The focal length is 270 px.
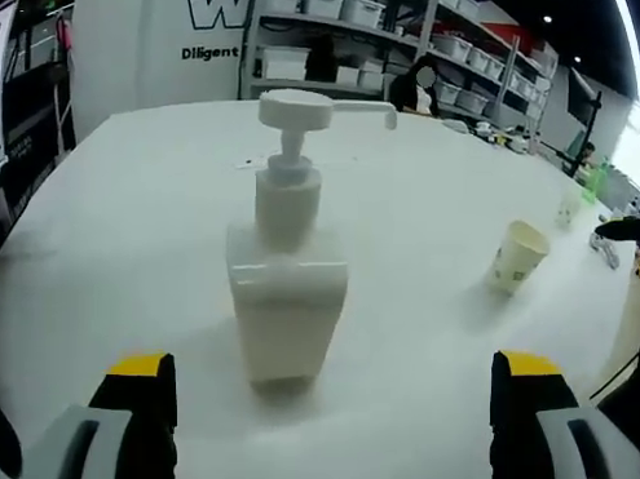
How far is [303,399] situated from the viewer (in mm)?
194

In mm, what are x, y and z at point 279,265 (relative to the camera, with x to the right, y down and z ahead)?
(-19, 12, 129)

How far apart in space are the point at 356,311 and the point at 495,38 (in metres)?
3.84

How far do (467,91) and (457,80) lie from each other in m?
0.23

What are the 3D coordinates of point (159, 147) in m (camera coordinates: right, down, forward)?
(-0.381, -0.214, 0.540)

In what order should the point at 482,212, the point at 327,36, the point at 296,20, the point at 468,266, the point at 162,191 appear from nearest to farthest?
1. the point at 468,266
2. the point at 162,191
3. the point at 482,212
4. the point at 296,20
5. the point at 327,36

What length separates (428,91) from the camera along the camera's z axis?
2.21 metres

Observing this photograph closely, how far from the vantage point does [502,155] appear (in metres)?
1.00

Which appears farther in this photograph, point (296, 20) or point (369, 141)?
point (296, 20)

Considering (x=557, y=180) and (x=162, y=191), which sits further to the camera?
(x=557, y=180)

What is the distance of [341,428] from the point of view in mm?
178

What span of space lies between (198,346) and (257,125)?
2.138 ft

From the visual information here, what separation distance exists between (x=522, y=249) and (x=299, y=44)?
2.79 metres

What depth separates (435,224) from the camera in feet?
1.40

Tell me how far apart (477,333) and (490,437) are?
0.409 ft

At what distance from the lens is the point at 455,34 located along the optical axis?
8.124 feet

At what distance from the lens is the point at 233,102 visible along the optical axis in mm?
944

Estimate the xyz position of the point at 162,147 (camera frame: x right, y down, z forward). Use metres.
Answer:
(-0.371, -0.212, 0.538)

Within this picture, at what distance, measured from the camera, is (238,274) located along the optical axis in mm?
124

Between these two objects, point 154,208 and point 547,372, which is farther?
point 154,208

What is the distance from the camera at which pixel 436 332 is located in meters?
0.26

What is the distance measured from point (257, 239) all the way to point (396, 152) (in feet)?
2.08

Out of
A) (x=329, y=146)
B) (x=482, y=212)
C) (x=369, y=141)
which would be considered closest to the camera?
(x=482, y=212)
